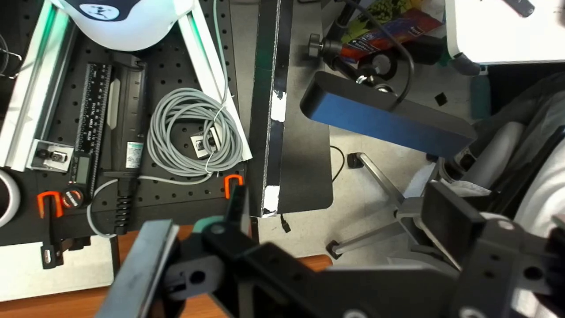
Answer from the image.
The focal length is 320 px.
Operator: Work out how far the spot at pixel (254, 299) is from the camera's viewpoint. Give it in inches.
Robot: 3.8
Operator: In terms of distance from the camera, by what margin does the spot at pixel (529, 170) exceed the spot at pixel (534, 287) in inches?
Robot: 22.0
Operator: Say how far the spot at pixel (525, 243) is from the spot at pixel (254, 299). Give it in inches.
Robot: 3.8
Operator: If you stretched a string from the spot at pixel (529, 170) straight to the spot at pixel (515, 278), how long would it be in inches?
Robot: 29.1
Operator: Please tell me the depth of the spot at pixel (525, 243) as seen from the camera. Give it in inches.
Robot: 4.5
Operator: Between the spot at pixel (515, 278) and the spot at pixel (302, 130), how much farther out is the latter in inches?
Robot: 17.7
